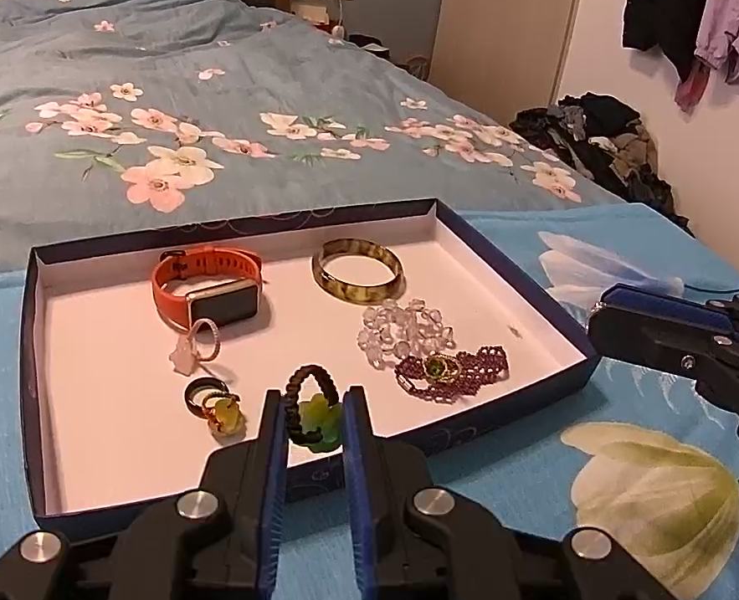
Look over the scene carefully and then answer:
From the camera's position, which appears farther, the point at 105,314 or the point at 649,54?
the point at 649,54

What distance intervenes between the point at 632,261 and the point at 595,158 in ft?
4.155

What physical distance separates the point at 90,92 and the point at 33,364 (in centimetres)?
70.7

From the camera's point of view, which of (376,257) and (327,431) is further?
(376,257)

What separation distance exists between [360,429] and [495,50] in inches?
96.26

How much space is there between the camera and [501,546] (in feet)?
0.237

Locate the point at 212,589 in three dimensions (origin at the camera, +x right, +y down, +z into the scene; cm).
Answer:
(-2.3, 4.5, 6.8)

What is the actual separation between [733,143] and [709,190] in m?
0.184

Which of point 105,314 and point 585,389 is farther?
point 585,389

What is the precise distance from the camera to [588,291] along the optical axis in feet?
1.277

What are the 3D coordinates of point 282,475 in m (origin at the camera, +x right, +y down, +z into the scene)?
(-0.017, 0.035, 0.098)

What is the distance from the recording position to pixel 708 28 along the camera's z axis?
113.1 centimetres

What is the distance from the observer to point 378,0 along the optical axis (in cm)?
227.4

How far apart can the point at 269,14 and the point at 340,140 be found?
1251 mm

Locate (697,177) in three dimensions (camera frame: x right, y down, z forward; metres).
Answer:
(1.115, -0.386, 1.443)

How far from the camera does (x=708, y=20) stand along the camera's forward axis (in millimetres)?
1120

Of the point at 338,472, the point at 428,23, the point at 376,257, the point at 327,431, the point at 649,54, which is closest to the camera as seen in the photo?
the point at 327,431

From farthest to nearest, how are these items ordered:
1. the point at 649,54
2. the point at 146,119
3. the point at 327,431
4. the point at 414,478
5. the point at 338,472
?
the point at 649,54 > the point at 146,119 > the point at 338,472 > the point at 327,431 > the point at 414,478

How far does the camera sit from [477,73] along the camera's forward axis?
7.558ft

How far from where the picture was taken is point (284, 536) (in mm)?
196

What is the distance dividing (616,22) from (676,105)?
1.315 feet

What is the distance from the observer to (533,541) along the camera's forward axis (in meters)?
0.079

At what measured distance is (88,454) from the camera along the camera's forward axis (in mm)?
202
